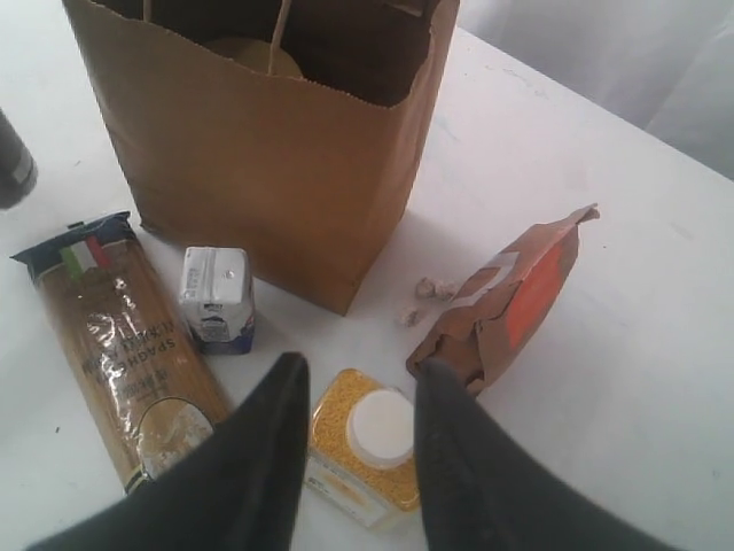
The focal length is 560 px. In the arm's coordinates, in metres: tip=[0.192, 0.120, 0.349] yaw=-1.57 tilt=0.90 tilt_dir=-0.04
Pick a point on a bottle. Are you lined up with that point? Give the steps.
Bottle: pixel (365, 444)
Spot straight below the gripper: (324, 539)
Gap right in the image ≈ 0.016 m
Gap up in the image ≈ 0.031 m
Image right, in the arm's axes = (cos(yaw), sin(yaw)) = (cos(-1.57), sin(-1.57)) = (0.001, -1.000)
Image up, in the arm's axes = (-sin(yaw), cos(yaw)) = (1.000, 0.001)
Move = gap right × image right + gap up × image up = 0.016 × (0.001, -1.000) + 0.031 × (1.000, 0.001) = (0.031, -0.016) m
New position = tip + move = (0.192, 0.120) + (0.031, -0.016) = (0.223, 0.104) m
Length of the move = √(0.031² + (-0.016)²) = 0.035 m
Lined up (within 0.02 m)? 0.035 ≥ 0.02, so no
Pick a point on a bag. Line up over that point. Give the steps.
Bag: pixel (251, 149)
Spot straight below the gripper: (324, 539)
Gap right in the image ≈ -0.055 m
Gap up in the image ≈ 0.184 m
Image right, in the arm's axes = (cos(yaw), sin(yaw)) = (cos(-1.57), sin(-1.57)) = (0.001, -1.000)
Image up, in the arm's axes = (-sin(yaw), cos(yaw)) = (1.000, 0.001)
Move = gap right × image right + gap up × image up = -0.055 × (0.001, -1.000) + 0.184 × (1.000, 0.001) = (0.184, 0.055) m
New position = tip + move = (0.192, 0.120) + (0.184, 0.055) = (0.376, 0.175) m
Length of the move = √(0.184² + 0.055²) = 0.192 m
Lined up before moving (within 0.02 m)? 0.192 ≥ 0.02, so no
